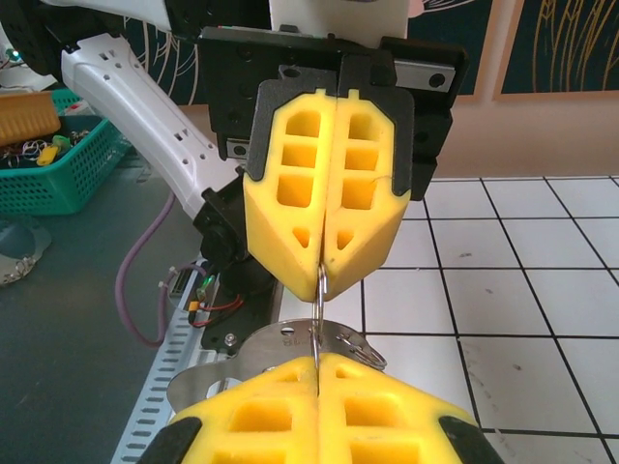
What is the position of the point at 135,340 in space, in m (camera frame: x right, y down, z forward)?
(-0.201, 0.121, 0.439)

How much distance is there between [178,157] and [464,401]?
362 millimetres

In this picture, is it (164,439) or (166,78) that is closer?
(164,439)

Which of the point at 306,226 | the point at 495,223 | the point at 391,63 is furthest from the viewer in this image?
the point at 495,223

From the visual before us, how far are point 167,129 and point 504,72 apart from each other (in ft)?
1.696

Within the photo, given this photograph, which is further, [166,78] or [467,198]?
[166,78]

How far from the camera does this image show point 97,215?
630 mm

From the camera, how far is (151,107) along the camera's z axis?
0.375 metres

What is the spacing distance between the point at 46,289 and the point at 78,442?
9.42 inches

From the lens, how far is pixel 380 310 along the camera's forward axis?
44.5cm

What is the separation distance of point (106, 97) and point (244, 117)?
0.282m

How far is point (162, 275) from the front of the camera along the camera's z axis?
0.517 m

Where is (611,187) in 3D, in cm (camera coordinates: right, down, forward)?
(47.0, -7.6, 58.7)

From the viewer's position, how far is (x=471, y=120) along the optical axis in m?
0.641

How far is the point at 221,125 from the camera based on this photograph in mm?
162

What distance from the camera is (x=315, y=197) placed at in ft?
0.370

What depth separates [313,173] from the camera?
0.378 feet
